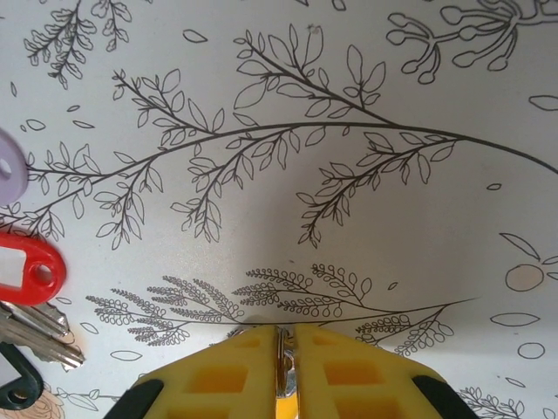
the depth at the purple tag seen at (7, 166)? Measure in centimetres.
9.4 centimetres
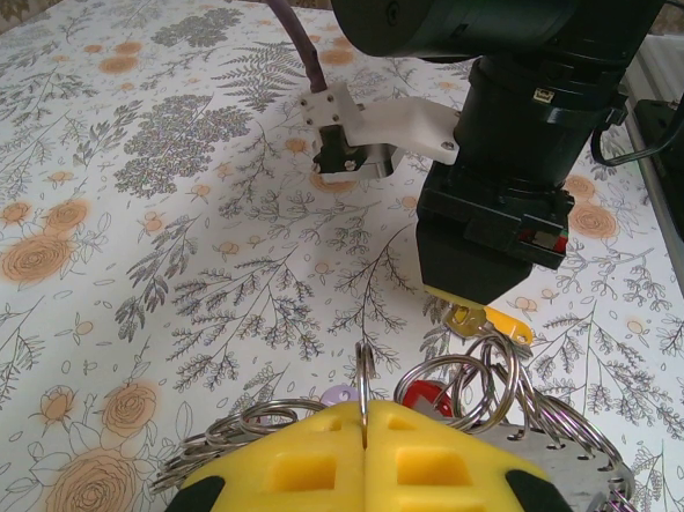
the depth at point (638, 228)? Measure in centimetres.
33.3 centimetres
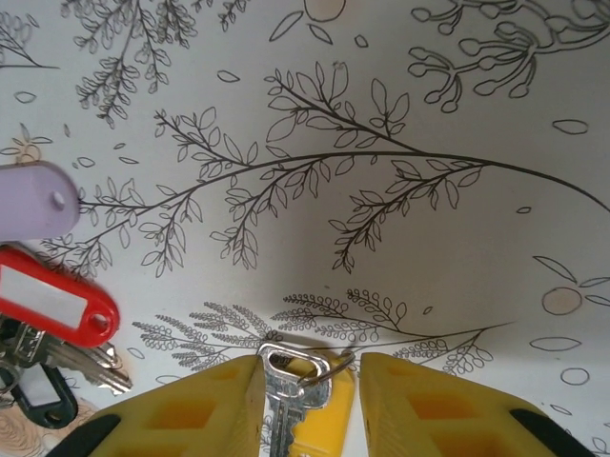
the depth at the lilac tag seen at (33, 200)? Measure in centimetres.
11.4 centimetres
